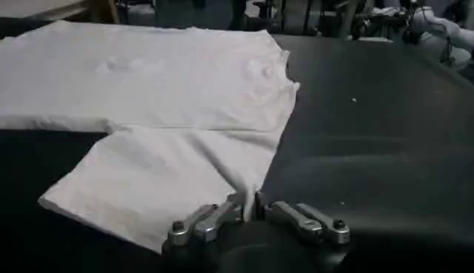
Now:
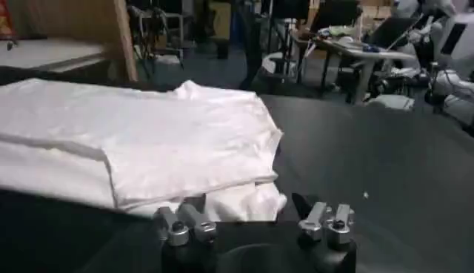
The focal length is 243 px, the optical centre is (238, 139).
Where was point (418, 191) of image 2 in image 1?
[387, 97]
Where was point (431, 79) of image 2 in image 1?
[409, 17]
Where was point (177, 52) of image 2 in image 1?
[150, 1]
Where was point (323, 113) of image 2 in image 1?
[315, 49]
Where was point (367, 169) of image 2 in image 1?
[352, 86]
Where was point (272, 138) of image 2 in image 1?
[278, 68]
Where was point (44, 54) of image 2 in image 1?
[27, 2]
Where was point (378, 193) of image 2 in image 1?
[360, 100]
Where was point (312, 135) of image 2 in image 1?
[308, 65]
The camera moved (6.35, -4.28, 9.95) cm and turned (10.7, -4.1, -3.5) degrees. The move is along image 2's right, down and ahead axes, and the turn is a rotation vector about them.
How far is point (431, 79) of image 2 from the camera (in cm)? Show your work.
Same point in image 1: (409, 17)
Lens distortion: small
With the camera's turn undone = (409, 17) rotated by (-10.7, 4.1, 3.5) degrees = (429, 75)
Disparity in y = 75 - 79 = -4 px, too small to triangulate
Depth by eye ~ 125.4 cm
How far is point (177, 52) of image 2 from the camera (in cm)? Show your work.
Same point in image 1: (150, 1)
Lens distortion: small
With the camera's turn undone = (150, 1) rotated by (-10.7, 4.1, 3.5) degrees = (182, 54)
Disparity in x = 182 - 177 = 5 px, too small to triangulate
Depth by eye ~ 501.6 cm
